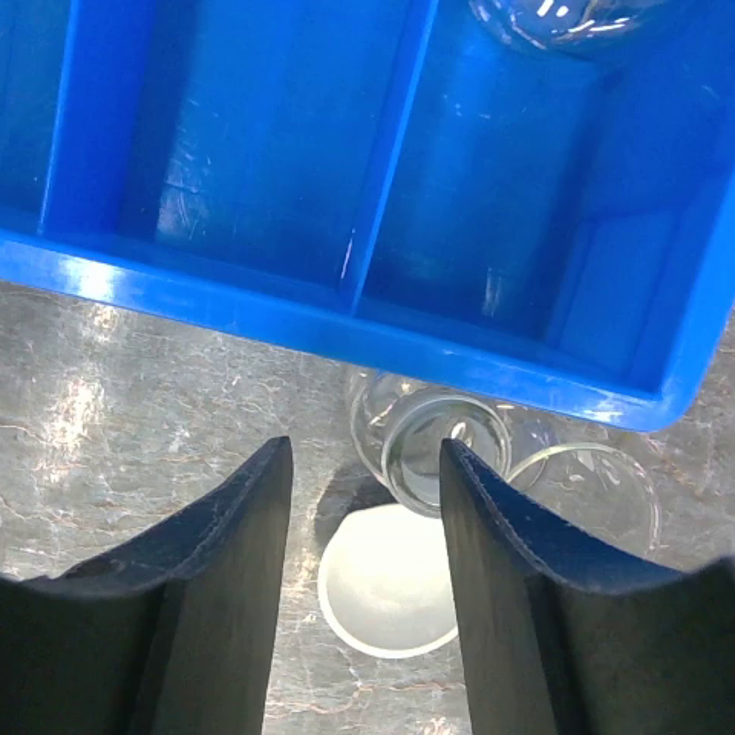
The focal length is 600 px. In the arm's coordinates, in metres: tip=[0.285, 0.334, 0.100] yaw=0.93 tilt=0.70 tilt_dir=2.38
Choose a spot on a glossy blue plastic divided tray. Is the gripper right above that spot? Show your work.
Glossy blue plastic divided tray: at (357, 182)
Spot straight below the gripper: (345, 385)
Error right in the image ≈ 0.005 m
Error up in the image ≈ 0.075 m
Image right, in the arm's axes = (cos(yaw), sin(yaw)) = (cos(0.93), sin(0.93)) = (0.598, 0.802)
Image up, in the arm's axes = (-sin(yaw), cos(yaw)) = (-0.802, 0.598)
Move = error right · image right + error up · image up = 0.005 · (0.598, 0.802) + 0.075 · (-0.802, 0.598) = (-0.057, 0.049) m
Target = tip + move = (0.285, 0.334) + (-0.057, 0.049) = (0.228, 0.383) m
Distance to move = √((-0.057)² + 0.049²) = 0.075 m
Lined up (within 0.02 m)? 0.075 ≥ 0.02, so no
